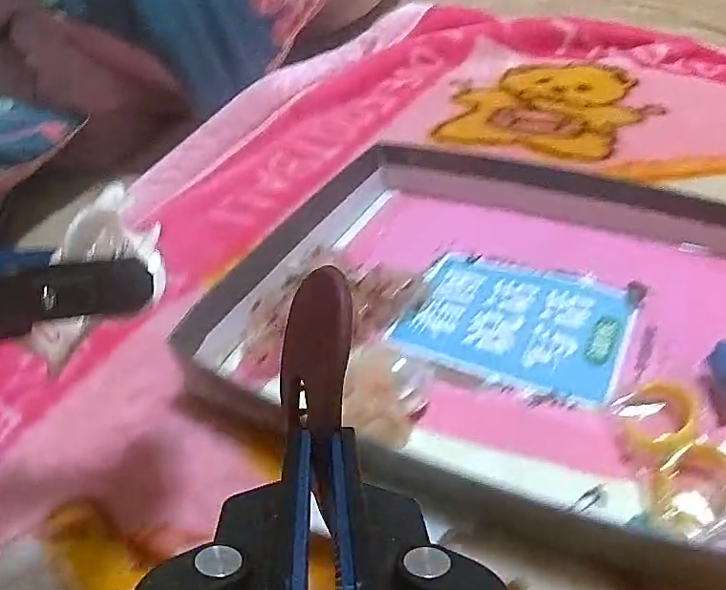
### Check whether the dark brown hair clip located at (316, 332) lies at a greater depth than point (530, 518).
no

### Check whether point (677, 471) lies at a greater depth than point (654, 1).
no

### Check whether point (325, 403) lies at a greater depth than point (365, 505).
yes

